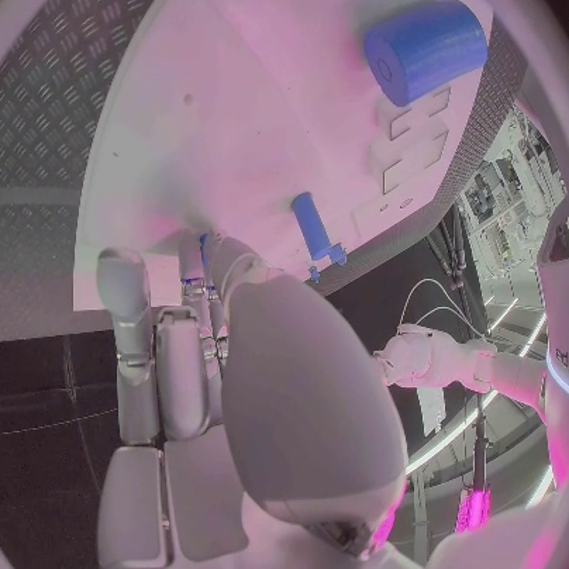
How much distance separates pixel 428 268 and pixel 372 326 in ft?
1.034

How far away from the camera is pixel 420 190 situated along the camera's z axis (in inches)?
9.26

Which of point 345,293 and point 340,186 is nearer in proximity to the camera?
point 340,186

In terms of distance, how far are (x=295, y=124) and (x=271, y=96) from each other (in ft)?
0.075

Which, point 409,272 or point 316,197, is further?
point 409,272

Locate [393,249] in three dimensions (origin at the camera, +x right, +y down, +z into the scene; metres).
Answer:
(0.348, -0.092, 0.554)

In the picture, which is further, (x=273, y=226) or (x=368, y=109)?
(x=273, y=226)

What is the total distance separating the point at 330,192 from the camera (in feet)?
0.537

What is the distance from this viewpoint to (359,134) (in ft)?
0.385

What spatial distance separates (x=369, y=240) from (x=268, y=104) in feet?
1.110

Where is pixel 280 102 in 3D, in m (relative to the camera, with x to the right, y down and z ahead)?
(0.000, -0.070, 0.076)

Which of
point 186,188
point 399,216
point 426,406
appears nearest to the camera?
point 186,188

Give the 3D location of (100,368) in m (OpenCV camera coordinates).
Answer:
(-0.659, 0.232, 0.449)

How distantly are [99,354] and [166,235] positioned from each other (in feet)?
2.371

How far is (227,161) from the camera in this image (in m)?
0.088

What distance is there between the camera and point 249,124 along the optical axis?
0.258ft

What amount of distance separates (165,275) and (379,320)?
793 millimetres

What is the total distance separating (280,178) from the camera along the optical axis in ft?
0.386

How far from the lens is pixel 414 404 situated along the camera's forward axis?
95.4cm

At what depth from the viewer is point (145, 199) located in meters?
0.077

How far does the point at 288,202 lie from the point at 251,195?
0.035 metres

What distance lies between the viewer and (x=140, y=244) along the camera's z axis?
10.0cm

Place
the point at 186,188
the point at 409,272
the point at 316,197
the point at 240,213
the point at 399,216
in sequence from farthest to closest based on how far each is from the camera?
the point at 409,272 > the point at 399,216 > the point at 316,197 > the point at 240,213 > the point at 186,188
